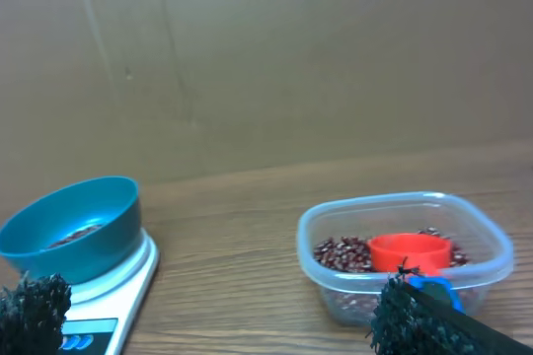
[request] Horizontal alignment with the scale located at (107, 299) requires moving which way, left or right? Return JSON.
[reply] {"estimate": "left"}
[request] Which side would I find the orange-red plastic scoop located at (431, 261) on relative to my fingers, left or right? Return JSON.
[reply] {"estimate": "right"}
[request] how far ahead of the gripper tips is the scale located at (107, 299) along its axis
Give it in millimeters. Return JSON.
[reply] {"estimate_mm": 187}
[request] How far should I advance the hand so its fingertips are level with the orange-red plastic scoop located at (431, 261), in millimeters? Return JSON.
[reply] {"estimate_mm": 126}
